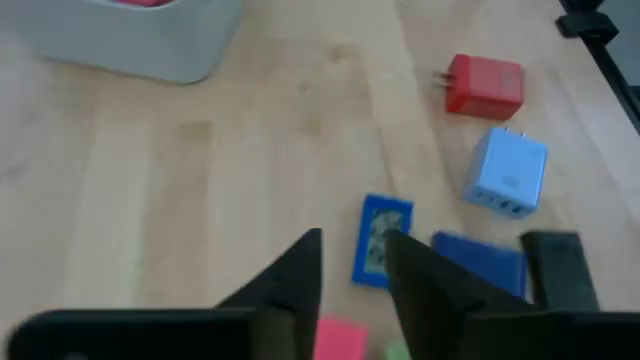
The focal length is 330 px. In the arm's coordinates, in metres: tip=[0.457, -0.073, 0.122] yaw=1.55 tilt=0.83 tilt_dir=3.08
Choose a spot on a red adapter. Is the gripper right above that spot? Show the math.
Red adapter: at (484, 85)
Where the gripper would land: (329, 296)
Offset right in the picture ≈ 0.129 m
Offset up in the picture ≈ 0.163 m
Picture right, in the arm's axes = (cos(yaw), sin(yaw)) = (cos(1.55), sin(1.55)) = (0.021, 1.000)
Picture up, in the arm's axes = (-sin(yaw), cos(yaw)) = (-1.000, 0.021)
Move = offset right × picture right + offset up × picture up = 0.129 × (0.021, 1.000) + 0.163 × (-1.000, 0.021) = (-0.160, 0.132) m
Target = tip + move = (0.457, -0.073) + (-0.160, 0.132) = (0.297, 0.059) m
Length of the move = √((-0.160)² + 0.132²) = 0.207 m
Lined up (within 0.02 m)? 0.207 ≥ 0.02, so no
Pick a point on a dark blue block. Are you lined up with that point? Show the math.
Dark blue block: at (482, 262)
Where the gripper would land: (329, 296)
Offset right in the picture ≈ 0.103 m
Offset up in the picture ≈ 0.019 m
Picture right, in the arm's axes = (cos(yaw), sin(yaw)) = (cos(1.55), sin(1.55)) = (0.021, 1.000)
Picture up, in the arm's axes = (-sin(yaw), cos(yaw)) = (-1.000, 0.021)
Move = offset right × picture right + offset up × picture up = 0.103 × (0.021, 1.000) + 0.019 × (-1.000, 0.021) = (-0.017, 0.103) m
Target = tip + move = (0.457, -0.073) + (-0.017, 0.103) = (0.440, 0.030) m
Length of the move = √((-0.017)² + 0.103²) = 0.104 m
Lined up (within 0.02 m)? 0.104 ≥ 0.02, so no
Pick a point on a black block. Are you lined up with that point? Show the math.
Black block: at (558, 268)
Where the gripper would land: (329, 296)
Offset right in the picture ≈ 0.155 m
Offset up in the picture ≈ 0.016 m
Picture right, in the arm's axes = (cos(yaw), sin(yaw)) = (cos(1.55), sin(1.55)) = (0.021, 1.000)
Picture up, in the arm's axes = (-sin(yaw), cos(yaw)) = (-1.000, 0.021)
Move = offset right × picture right + offset up × picture up = 0.155 × (0.021, 1.000) + 0.016 × (-1.000, 0.021) = (-0.013, 0.155) m
Target = tip + move = (0.457, -0.073) + (-0.013, 0.155) = (0.444, 0.082) m
Length of the move = √((-0.013)² + 0.155²) = 0.156 m
Lined up (within 0.02 m)? 0.156 ≥ 0.02, so no
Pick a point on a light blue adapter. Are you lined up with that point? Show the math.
Light blue adapter: at (508, 173)
Where the gripper would land: (329, 296)
Offset right in the picture ≈ 0.128 m
Offset up in the picture ≈ 0.081 m
Picture right, in the arm's axes = (cos(yaw), sin(yaw)) = (cos(1.55), sin(1.55)) = (0.021, 1.000)
Picture up, in the arm's axes = (-sin(yaw), cos(yaw)) = (-1.000, 0.021)
Move = offset right × picture right + offset up × picture up = 0.128 × (0.021, 1.000) + 0.081 × (-1.000, 0.021) = (-0.078, 0.130) m
Target = tip + move = (0.457, -0.073) + (-0.078, 0.130) = (0.379, 0.057) m
Length of the move = √((-0.078)² + 0.130²) = 0.152 m
Lined up (within 0.02 m)? 0.152 ≥ 0.02, so no
